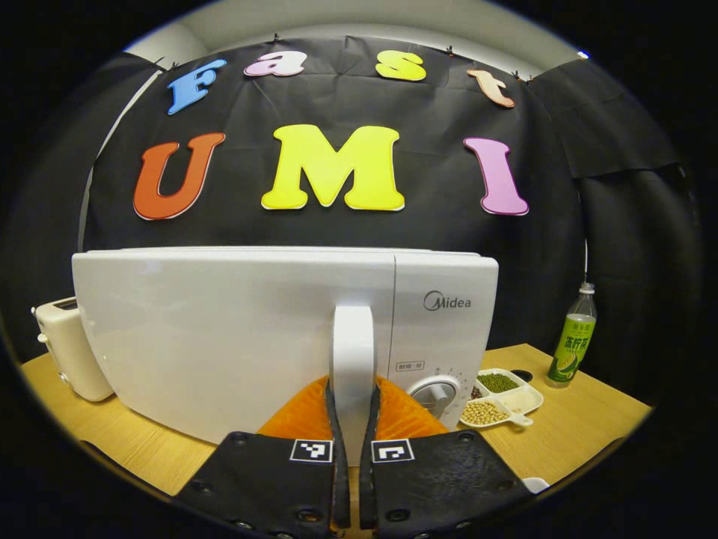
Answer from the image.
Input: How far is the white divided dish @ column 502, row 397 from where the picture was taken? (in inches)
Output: Its depth is about 10.4 inches.
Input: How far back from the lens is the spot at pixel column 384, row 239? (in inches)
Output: 22.4 inches.
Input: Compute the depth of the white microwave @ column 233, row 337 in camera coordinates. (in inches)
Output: It's roughly 5.3 inches from the lens.
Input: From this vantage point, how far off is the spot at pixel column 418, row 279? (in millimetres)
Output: It's roughly 136 millimetres from the lens.
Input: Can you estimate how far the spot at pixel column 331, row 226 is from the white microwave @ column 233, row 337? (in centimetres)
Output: ~45.4 centimetres
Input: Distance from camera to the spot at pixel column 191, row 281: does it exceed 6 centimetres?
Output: Yes.
